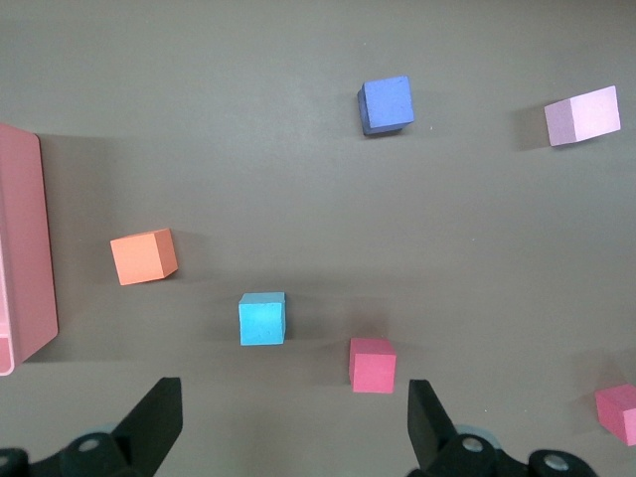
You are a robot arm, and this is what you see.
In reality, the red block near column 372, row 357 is 6.3 centimetres wide.
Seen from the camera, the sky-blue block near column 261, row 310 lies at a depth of 52.8 centimetres.
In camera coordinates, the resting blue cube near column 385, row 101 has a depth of 49.6 centimetres.
